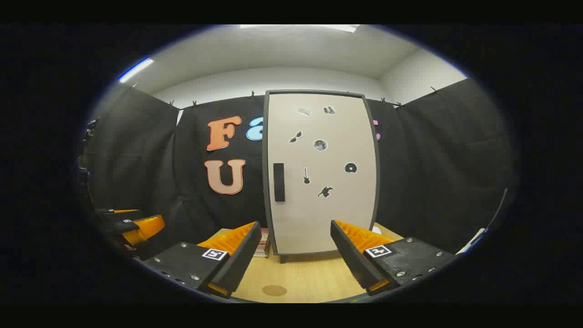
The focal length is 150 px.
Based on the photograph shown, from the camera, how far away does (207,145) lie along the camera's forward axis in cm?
91.3

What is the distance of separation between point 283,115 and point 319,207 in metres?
0.397

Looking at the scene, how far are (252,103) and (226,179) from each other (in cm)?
69.4

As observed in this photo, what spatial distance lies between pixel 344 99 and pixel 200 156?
0.986 m

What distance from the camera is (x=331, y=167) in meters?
0.494

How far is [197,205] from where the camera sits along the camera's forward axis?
0.853 meters

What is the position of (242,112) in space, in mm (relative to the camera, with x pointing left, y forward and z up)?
(377, 996, 480)

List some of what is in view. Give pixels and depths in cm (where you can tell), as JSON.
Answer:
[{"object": "black vertical handle", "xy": [279, 182]}, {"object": "round brown coaster", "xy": [274, 289]}, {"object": "tall grey cabinet", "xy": [320, 172], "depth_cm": 49.1}]

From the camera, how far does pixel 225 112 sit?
0.963 meters

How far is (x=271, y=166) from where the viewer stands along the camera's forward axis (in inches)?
19.09

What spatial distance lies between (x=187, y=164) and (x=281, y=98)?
0.822 metres

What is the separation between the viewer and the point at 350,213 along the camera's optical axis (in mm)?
486

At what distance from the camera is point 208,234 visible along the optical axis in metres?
0.878

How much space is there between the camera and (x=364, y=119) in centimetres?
51.8

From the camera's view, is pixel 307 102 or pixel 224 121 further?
pixel 224 121

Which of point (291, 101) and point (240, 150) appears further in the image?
point (240, 150)

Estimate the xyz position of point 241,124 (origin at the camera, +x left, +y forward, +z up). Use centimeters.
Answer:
(37.0, 97.6, 36.0)
